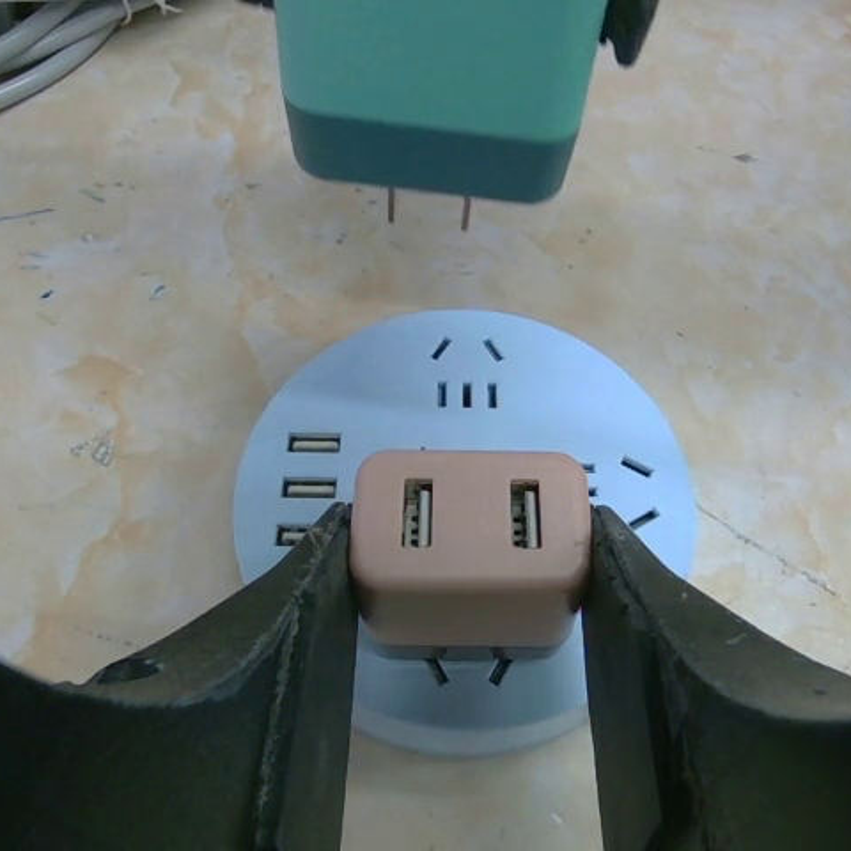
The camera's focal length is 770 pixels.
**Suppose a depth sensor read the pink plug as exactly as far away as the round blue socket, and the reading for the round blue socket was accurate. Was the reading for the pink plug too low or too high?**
too high

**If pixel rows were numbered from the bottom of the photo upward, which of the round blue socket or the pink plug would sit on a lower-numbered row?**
the pink plug

